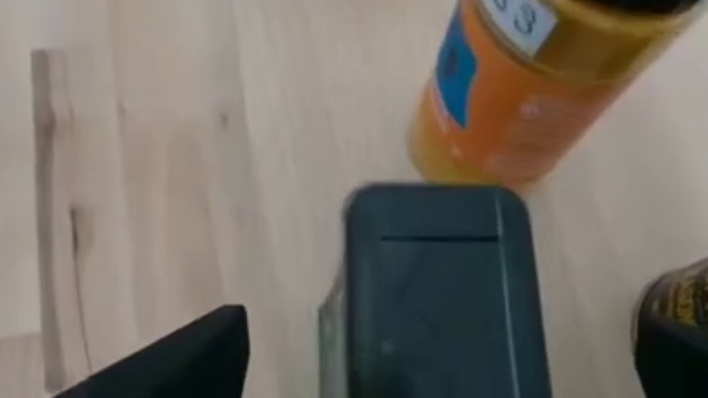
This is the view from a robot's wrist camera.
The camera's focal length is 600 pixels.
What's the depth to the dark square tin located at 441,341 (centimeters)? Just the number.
8.8
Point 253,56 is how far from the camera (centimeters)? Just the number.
20.3
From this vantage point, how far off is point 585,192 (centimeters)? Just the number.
19.5
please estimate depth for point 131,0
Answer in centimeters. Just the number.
38.5
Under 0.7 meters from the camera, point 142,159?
yes
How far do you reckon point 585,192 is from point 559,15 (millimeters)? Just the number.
99
